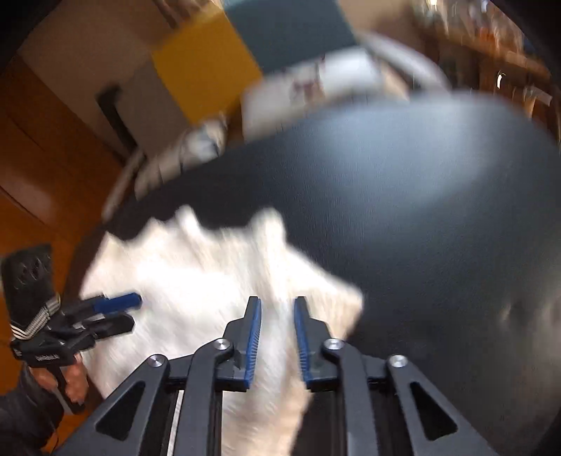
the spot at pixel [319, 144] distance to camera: 255 millimeters.
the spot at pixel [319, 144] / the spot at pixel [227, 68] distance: 630 millimeters.
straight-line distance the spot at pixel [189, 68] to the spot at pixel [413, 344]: 956 millimeters.
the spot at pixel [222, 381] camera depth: 63 millimeters.
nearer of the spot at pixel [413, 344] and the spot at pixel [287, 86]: The spot at pixel [413, 344].
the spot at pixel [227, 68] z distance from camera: 572 millimeters.
